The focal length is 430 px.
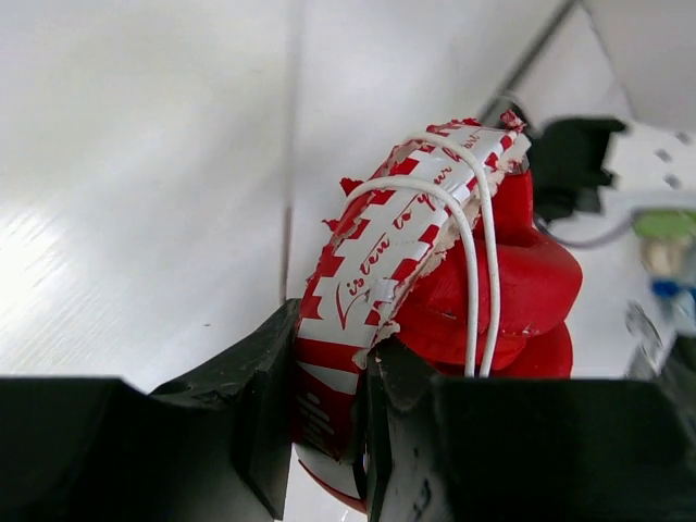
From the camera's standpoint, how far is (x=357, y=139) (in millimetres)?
408

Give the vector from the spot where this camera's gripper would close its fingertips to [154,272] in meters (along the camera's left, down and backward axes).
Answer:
(0.141, -0.011, -0.176)

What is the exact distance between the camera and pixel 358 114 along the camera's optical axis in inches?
16.00

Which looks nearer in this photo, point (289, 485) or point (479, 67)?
point (289, 485)

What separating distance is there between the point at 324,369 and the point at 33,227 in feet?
0.901

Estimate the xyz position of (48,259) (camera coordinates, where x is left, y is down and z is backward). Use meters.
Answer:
(0.205, -0.004, -0.289)

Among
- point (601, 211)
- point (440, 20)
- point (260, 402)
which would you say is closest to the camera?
point (260, 402)

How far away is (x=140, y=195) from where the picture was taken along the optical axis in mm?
315

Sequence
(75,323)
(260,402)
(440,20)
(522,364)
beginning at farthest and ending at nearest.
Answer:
(440,20) → (75,323) → (522,364) → (260,402)

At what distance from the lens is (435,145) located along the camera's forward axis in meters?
0.134

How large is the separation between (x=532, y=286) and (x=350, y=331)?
2.62 inches

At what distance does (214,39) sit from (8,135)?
0.524ft

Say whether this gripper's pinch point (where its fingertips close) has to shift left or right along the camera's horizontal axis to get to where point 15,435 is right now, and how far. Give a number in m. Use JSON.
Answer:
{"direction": "left", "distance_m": 0.019}

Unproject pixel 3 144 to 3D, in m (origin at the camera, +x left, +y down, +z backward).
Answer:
(0.222, -0.078, -0.272)

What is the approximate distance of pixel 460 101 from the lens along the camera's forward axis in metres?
0.473

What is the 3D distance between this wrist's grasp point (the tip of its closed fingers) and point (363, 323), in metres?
0.046

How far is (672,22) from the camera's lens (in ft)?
1.706

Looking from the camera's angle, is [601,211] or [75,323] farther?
[601,211]

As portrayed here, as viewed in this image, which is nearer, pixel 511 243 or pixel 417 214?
pixel 417 214

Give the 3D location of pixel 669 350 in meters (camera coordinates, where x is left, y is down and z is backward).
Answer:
(-0.594, 0.159, -0.781)

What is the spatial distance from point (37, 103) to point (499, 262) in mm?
310

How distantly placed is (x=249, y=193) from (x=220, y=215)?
3.1 centimetres

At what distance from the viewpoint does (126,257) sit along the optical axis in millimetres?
314

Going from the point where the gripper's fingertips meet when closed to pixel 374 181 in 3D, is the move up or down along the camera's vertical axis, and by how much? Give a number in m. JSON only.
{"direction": "up", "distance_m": 0.041}

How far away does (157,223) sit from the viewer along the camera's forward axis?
12.72 inches

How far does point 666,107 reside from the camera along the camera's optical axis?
59.8 cm

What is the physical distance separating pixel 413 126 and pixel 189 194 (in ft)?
0.778
